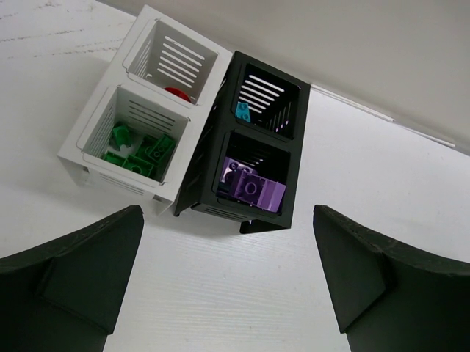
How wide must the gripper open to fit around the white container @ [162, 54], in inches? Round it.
Approximately 4in.
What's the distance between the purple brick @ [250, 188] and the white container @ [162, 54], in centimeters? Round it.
I get 20cm.
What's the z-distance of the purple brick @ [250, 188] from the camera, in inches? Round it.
Roughly 12in from the viewpoint.
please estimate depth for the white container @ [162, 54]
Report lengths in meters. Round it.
Roughly 0.35m.
